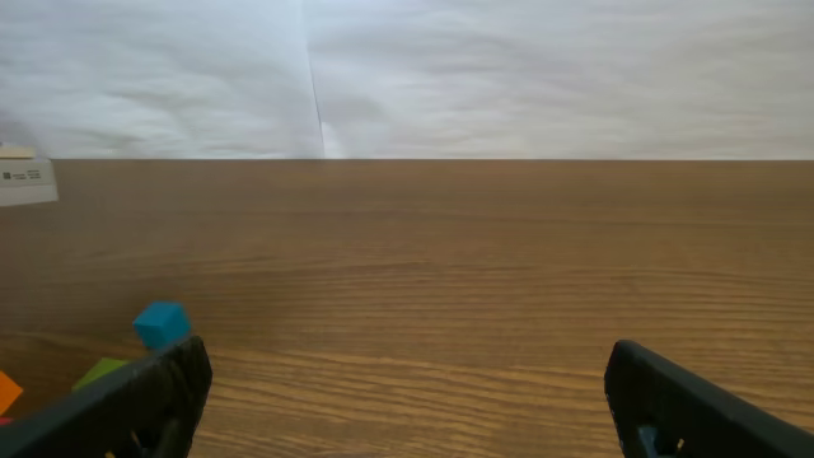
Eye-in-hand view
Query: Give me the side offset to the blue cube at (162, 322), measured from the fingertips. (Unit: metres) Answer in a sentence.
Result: In the left-right direction, the blue cube at (162, 322) is displaced from the claw by 0.199 m to the left.
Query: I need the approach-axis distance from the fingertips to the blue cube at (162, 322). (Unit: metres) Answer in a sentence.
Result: Looking down the gripper's axis, the fingertips are behind the blue cube at (162, 322) by 0.182 m.
